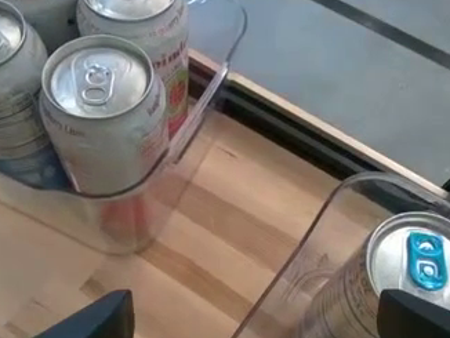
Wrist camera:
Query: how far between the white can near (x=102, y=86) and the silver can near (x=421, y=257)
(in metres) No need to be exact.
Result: 0.17 m
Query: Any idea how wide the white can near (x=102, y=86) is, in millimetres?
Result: 62 mm
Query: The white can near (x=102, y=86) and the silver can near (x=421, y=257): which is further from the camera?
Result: The white can
